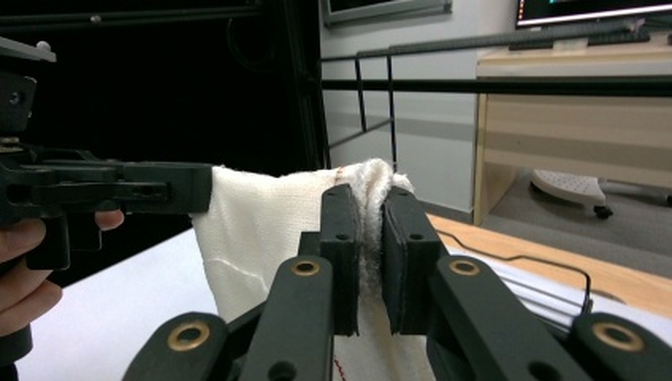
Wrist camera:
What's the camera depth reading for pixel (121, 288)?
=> 0.46 m
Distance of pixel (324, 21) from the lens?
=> 1.65 m
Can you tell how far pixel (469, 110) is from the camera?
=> 1.39 m
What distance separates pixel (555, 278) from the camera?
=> 0.41 m
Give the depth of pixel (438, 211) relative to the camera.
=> 1.68 m
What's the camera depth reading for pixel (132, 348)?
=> 0.37 m
